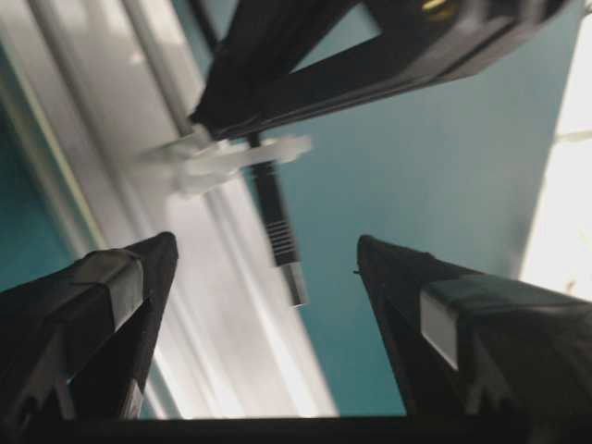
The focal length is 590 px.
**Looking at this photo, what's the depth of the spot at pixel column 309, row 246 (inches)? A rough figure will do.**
10 in

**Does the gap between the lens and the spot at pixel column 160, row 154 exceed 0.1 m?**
yep

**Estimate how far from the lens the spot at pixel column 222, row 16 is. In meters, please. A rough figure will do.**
0.24 m

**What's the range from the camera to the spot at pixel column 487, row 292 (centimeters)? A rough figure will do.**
10 cm

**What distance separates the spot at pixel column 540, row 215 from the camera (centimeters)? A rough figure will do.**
41 cm

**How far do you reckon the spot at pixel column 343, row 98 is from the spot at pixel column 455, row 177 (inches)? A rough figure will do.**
9 in

